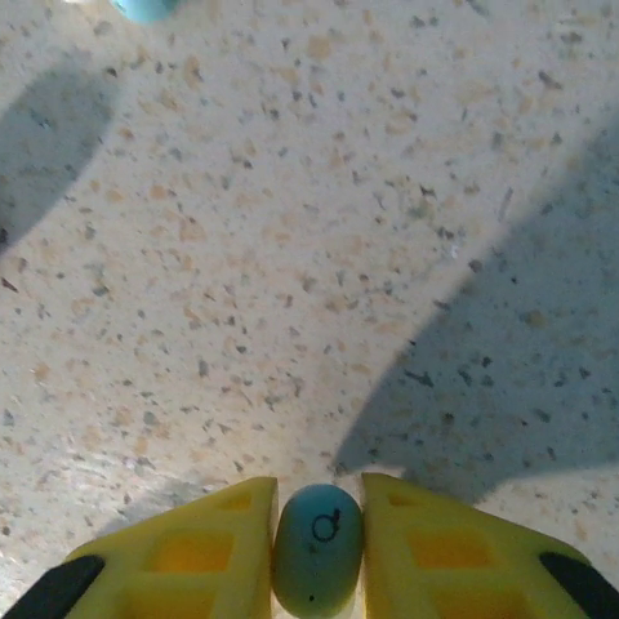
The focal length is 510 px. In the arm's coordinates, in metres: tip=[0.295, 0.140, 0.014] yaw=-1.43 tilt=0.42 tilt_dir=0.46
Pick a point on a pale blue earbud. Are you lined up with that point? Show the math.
Pale blue earbud: pixel (316, 548)
Spot straight below the gripper: (317, 502)
Gap right in the image ≈ 0.002 m
Gap up in the image ≈ -0.002 m
Image right, in the arm's axes = (cos(yaw), sin(yaw)) = (cos(-1.43), sin(-1.43)) = (0.140, -0.990)
Image up, in the arm's axes = (-sin(yaw), cos(yaw)) = (0.990, 0.140)
Move = gap right * image right + gap up * image up = 0.002 * (0.140, -0.990) + (-0.002) * (0.990, 0.140) = (-0.002, -0.002) m
New position = tip + move = (0.295, 0.140) + (-0.002, -0.002) = (0.293, 0.138) m
Length of the move = sqrt((-0.002)^2 + (-0.002)^2) = 0.003 m
Lined up (within 0.02 m)? 0.003 < 0.02, so yes
